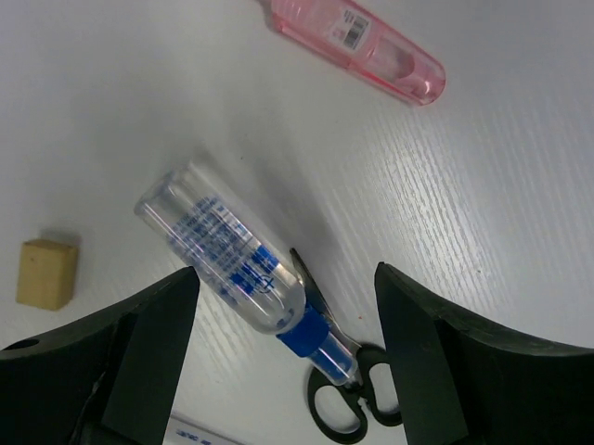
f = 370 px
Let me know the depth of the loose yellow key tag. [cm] No loose yellow key tag in view, so I can't say.
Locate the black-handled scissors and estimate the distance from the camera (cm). 353,399, 20 centimetres
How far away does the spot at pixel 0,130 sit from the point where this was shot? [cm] Maybe 18 centimetres.
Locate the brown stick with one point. I don't see the brown stick anywhere in the frame.
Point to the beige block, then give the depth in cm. 45,271, 18 centimetres
